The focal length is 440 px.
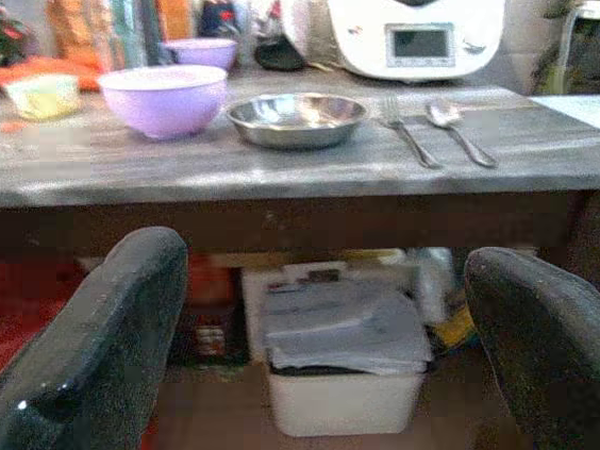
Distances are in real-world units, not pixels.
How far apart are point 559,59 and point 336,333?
0.72 metres

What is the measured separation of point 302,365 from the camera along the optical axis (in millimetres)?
819

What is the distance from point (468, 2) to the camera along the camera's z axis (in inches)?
29.09

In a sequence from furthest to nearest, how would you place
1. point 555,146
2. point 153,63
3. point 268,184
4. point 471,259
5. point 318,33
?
point 318,33
point 153,63
point 555,146
point 268,184
point 471,259

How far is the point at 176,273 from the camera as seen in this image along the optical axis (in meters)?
0.09

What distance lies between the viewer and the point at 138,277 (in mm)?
74

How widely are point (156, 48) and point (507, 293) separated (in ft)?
2.54

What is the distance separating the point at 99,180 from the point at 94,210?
0.03m

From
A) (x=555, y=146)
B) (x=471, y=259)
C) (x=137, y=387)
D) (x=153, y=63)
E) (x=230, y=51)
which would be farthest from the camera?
(x=230, y=51)

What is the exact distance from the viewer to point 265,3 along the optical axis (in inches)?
35.39

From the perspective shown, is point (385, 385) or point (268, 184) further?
point (385, 385)

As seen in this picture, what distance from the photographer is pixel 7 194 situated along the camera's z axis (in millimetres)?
380

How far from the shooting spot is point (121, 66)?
0.66 m

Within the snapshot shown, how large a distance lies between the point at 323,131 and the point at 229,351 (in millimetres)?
843

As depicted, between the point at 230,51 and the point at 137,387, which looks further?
the point at 230,51

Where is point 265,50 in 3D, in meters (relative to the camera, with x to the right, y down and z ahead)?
(-0.071, -0.356, 0.891)

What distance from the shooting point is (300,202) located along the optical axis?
0.41 m

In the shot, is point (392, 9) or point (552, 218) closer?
point (552, 218)

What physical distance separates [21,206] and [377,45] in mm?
582

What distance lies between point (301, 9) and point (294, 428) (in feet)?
2.91

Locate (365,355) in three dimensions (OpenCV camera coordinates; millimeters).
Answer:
(123, 247, 819)

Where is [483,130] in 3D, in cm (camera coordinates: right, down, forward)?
(21.3, -11.0, 50.8)

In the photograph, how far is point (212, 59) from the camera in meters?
0.80
